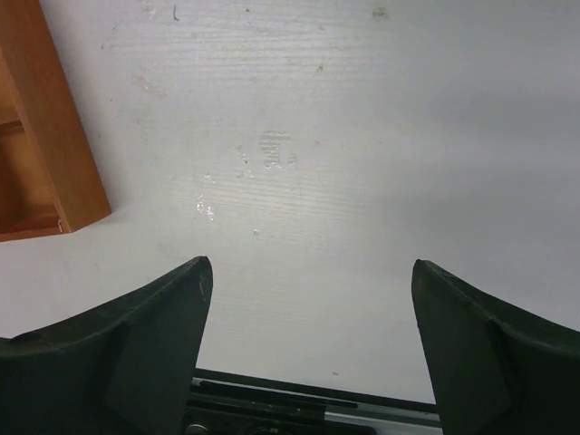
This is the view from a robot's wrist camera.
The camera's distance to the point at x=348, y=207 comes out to 30.5 centimeters.
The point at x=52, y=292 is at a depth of 40.3 centimeters.
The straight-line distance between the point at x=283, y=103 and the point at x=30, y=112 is 18.0 centimeters.
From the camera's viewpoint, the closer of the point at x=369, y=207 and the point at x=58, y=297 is the point at x=369, y=207.
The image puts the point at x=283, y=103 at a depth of 29.0 centimeters.
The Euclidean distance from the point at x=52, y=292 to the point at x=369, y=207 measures 32.3 centimeters.
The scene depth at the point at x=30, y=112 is 29.1 centimeters.
